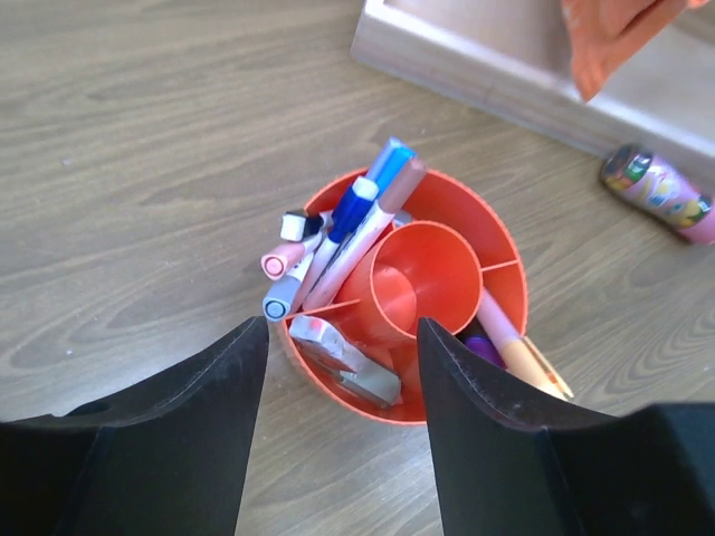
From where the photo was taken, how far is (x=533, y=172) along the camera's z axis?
1.363ft

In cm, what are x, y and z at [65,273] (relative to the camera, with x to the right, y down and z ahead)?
(-19.7, 0.0, 29.0)

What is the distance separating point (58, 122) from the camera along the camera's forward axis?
1.031 ft

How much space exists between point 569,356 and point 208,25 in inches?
16.43

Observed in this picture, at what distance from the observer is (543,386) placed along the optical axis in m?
0.198

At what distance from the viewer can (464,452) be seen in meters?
0.085

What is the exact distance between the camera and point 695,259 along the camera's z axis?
1.446 ft

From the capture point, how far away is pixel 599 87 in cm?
32.9

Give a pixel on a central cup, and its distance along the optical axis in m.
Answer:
(416, 279), 0.293 m

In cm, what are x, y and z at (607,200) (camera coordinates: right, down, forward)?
(24.5, -7.2, 43.1)

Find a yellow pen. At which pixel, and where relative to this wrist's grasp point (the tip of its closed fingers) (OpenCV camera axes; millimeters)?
(536, 373), offset (89, 28, 56)

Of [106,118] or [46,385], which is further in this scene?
[106,118]

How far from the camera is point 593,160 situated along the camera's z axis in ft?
1.444

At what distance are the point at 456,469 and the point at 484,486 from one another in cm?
2.1

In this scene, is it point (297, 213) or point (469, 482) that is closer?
point (469, 482)

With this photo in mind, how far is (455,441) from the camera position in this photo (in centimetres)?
9.3

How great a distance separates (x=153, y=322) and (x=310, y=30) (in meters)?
0.287

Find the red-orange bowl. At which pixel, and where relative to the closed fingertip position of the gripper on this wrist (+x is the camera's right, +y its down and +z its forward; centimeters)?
(492,240), offset (9.2, -4.0, 13.4)

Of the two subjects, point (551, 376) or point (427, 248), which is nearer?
point (551, 376)

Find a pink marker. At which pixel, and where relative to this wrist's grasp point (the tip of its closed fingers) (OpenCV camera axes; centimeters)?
(497, 318), offset (8.5, 0.7, 10.1)

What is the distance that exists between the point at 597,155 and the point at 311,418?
37.9cm
